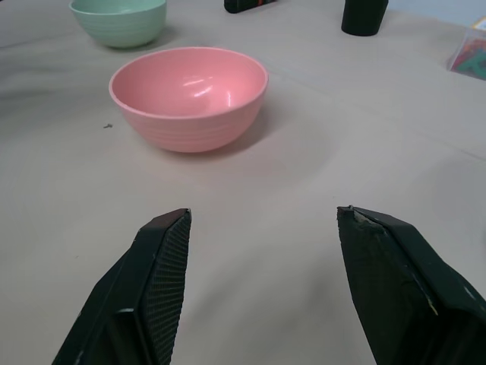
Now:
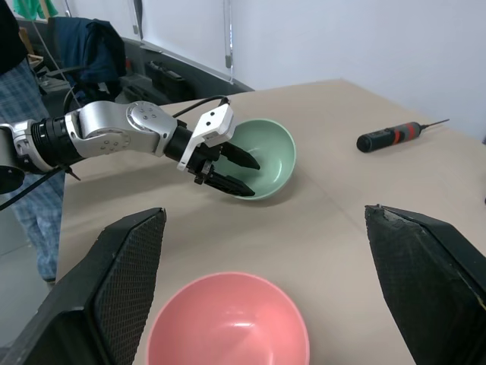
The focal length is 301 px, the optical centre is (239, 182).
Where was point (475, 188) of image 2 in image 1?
[331, 21]
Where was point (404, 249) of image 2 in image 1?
on the gripper
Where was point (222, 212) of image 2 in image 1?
[88, 74]
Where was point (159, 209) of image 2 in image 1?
on the gripper
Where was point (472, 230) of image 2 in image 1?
[333, 45]
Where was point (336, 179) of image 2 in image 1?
[207, 34]
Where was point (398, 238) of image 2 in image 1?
on the gripper
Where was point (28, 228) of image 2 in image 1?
out of view
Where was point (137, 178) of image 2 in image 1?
out of view
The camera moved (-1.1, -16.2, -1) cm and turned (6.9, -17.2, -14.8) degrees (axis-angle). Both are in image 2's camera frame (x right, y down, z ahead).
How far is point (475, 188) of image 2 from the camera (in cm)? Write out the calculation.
Match in image 1: (331, 21)
Lens distortion: small
With the camera's turn undone = (331, 21) rotated by (-6.9, 17.2, 14.8) degrees = (475, 86)
Disparity in y = 86 - 188 = -102 px
Pixels from centre = 86 - 182 = -96 px
Depth = (focal length * move down - pixels from centre * move ahead) / disparity = (301 * (-16.2) - (-96) * (-1)) / (-102) = (-4876.2 - 96) / (-102) = -4972.2 / (-102) = 48.7 cm
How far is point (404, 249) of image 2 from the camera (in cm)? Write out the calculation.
Match in image 1: it moves with the camera, so can't triangulate
Depth by eye: about 7.8 cm
